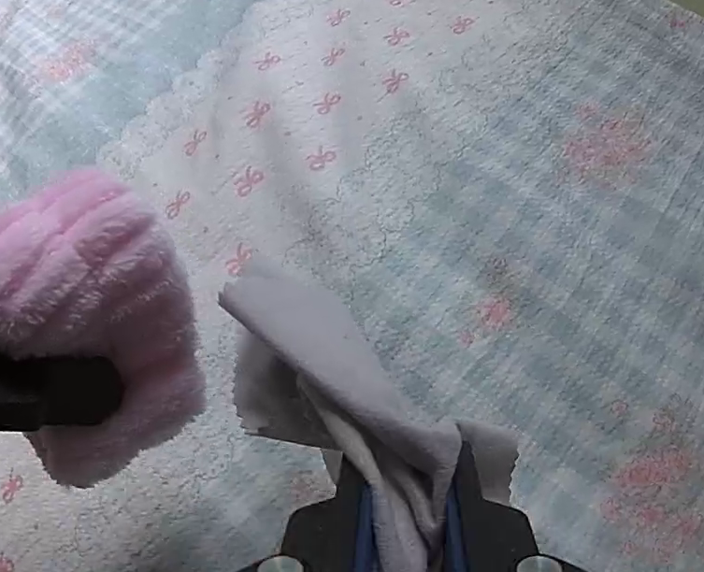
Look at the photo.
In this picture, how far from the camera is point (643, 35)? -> Approx. 10.7 inches
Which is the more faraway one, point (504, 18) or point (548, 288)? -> Point (504, 18)
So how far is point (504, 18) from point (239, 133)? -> Approx. 6.3 inches
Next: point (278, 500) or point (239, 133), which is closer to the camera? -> Point (278, 500)
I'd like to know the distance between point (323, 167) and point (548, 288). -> Approx. 4.5 inches
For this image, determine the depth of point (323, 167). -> Approx. 10.3 inches
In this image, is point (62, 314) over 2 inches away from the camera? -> Yes
